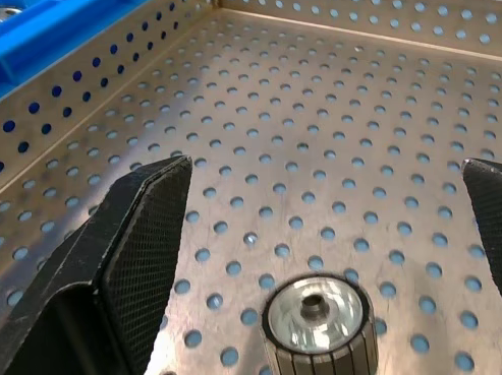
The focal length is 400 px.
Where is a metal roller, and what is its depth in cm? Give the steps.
Location: (317, 318)
Edge pixels: (262, 324), (373, 324)
Size in pixels = 373 - 262 = 111 px
Actual size ≈ 3.2 cm
Depth = focal length · actual size / size in pixels = 400 · 3.2 / 111 = 11.5 cm
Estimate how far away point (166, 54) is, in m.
0.28
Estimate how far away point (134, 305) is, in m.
0.07
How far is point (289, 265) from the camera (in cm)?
16.0
